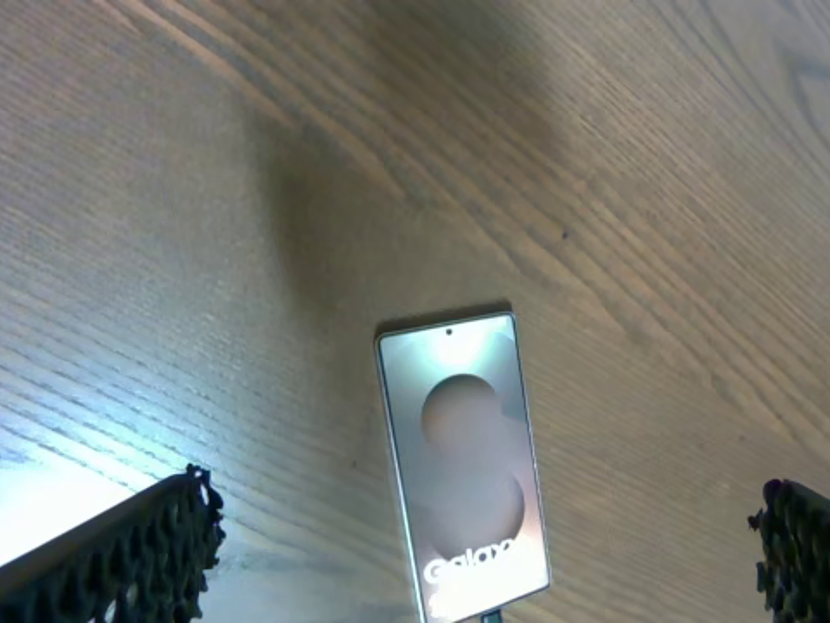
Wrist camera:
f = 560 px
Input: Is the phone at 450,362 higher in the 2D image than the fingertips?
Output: Yes
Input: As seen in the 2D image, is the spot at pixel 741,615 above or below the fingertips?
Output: Below
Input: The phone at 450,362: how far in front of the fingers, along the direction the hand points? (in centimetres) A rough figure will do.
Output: 18 cm
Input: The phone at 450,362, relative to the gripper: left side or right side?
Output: Left
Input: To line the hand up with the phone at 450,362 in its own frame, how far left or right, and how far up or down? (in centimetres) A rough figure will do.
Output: 3 cm to the left / 8 cm down
